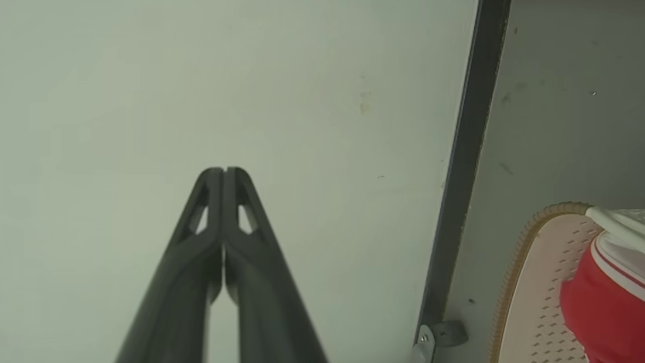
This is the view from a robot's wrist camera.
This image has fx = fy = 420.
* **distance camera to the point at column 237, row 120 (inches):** 23.8
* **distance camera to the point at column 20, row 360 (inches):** 26.5
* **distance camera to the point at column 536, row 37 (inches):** 24.7
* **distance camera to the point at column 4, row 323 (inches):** 24.9
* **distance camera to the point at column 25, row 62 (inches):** 18.7
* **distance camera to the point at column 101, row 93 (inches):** 20.7
